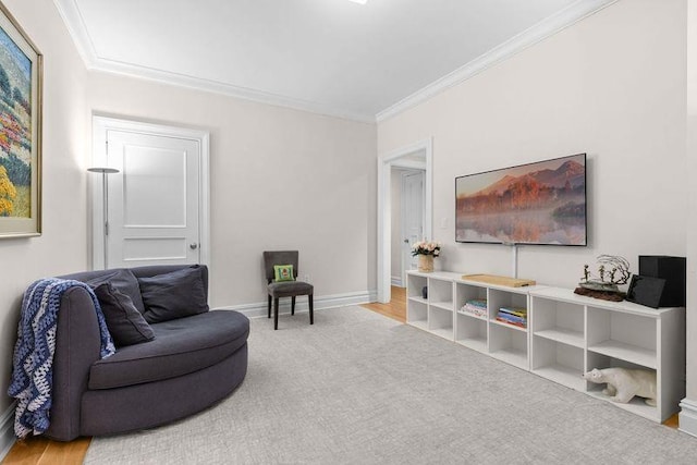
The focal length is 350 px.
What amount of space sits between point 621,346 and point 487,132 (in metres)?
2.22

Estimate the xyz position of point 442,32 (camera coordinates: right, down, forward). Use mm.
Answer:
(839, -1784, 3088)

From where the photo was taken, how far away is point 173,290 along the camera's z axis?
273 cm

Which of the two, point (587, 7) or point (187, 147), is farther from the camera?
point (187, 147)

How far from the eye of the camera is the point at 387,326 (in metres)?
4.04

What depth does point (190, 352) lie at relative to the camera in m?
2.04

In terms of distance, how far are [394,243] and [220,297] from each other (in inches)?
153

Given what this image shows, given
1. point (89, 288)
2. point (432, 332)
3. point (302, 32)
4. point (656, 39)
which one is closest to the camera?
point (89, 288)

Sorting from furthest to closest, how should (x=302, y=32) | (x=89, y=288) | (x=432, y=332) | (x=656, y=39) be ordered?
(x=432, y=332) → (x=302, y=32) → (x=656, y=39) → (x=89, y=288)

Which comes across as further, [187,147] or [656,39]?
[187,147]

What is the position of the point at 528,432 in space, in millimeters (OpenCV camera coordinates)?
(992, 1103, 1909)

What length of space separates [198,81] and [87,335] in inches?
127

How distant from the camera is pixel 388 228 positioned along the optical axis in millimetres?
5352

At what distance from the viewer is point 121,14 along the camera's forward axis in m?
2.85

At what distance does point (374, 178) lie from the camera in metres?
5.38

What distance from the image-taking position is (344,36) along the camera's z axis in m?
3.17

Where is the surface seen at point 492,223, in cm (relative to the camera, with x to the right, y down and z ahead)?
(143, -9, 344)

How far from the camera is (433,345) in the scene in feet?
11.0

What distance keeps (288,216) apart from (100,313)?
9.42 feet

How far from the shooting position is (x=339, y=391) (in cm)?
240

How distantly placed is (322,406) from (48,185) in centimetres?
245

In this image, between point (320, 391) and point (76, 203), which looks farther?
point (76, 203)

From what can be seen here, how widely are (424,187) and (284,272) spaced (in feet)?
11.4
